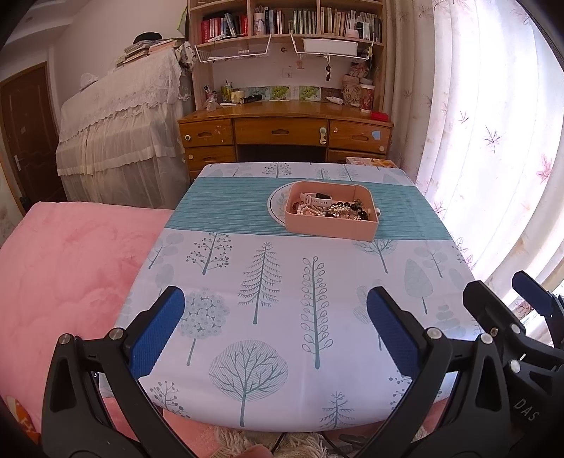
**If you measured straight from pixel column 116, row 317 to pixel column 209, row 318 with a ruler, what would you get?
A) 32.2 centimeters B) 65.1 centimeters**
A) 32.2 centimeters

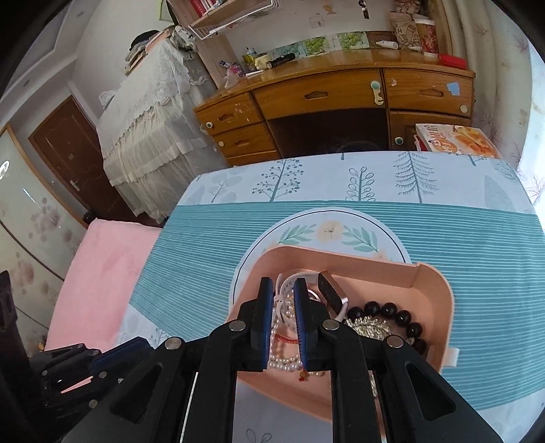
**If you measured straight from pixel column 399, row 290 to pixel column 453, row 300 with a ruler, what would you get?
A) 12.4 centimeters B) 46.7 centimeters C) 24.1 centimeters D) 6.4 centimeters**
D) 6.4 centimeters

